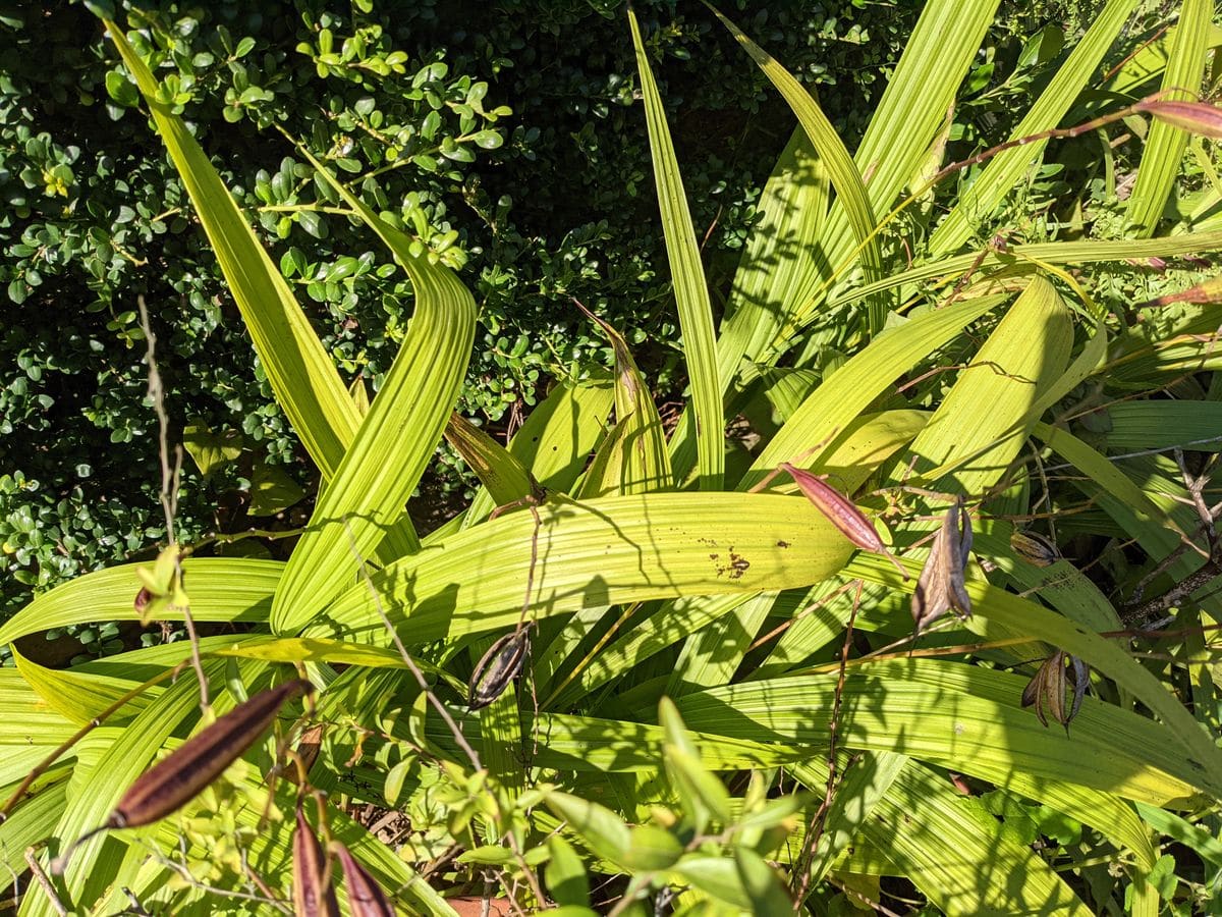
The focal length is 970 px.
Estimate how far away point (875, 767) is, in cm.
40.6
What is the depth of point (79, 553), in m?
0.44
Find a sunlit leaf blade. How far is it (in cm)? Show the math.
Location: (593, 562)
Edge pixels: (311, 632), (831, 526)
Size in pixels = √((831 − 311)² + (632 − 526)²) = 531 px
Real size ≈ 18.0 cm
Depth = focal length × real size / size in pixels = 970 × 18.0 / 531 = 32.9 cm
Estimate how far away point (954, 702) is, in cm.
36.8
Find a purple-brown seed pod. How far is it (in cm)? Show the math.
Location: (201, 758)
Edge pixels: (108, 826), (300, 680)
Size in pixels = √((300 − 108)² + (826 − 680)²) = 241 px
Real size ≈ 5.2 cm
Depth = focal length × real size / size in pixels = 970 × 5.2 / 241 = 20.9 cm
